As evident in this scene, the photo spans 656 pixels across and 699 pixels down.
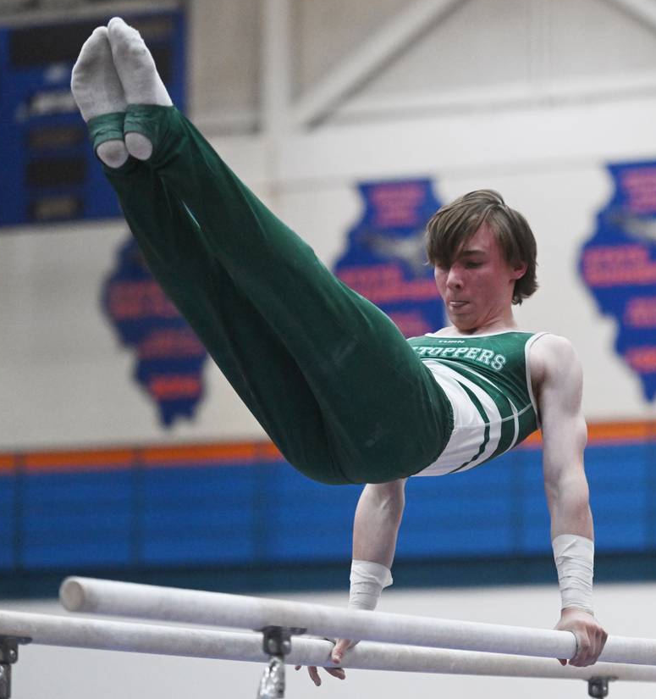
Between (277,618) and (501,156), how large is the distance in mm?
9648

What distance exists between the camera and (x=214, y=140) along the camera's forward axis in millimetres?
15390

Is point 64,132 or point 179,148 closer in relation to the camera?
point 179,148

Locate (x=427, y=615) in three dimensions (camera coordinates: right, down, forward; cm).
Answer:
(56, 150, 1400)

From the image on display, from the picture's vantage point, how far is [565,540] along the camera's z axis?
636 cm

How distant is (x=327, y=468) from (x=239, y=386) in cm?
33

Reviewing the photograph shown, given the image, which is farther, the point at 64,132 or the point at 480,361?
the point at 64,132

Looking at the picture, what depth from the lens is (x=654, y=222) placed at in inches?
543

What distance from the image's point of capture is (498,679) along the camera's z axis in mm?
13430

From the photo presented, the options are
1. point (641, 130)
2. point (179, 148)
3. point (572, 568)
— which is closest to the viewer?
point (179, 148)

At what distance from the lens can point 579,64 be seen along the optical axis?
14.5 meters

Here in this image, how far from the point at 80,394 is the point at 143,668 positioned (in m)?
1.86

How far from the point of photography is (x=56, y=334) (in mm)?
15539

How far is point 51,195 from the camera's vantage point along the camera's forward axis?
15.6 m

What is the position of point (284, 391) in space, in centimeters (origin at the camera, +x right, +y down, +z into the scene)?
(-10, 10, 599)

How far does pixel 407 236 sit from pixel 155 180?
29.8ft

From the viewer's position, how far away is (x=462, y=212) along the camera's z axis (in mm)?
6707

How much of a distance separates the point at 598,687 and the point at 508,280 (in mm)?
1961

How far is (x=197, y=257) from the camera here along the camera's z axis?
5.70 metres

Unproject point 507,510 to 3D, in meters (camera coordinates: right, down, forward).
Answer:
(1.00, 0.89, 13.76)

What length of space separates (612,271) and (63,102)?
12.9 feet

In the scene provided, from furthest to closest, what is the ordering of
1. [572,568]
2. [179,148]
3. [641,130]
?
[641,130] > [572,568] > [179,148]

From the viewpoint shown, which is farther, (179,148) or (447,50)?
(447,50)
